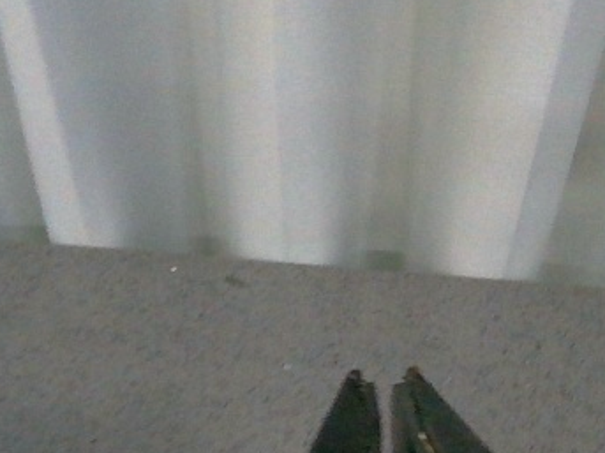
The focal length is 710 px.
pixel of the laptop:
Not in frame.
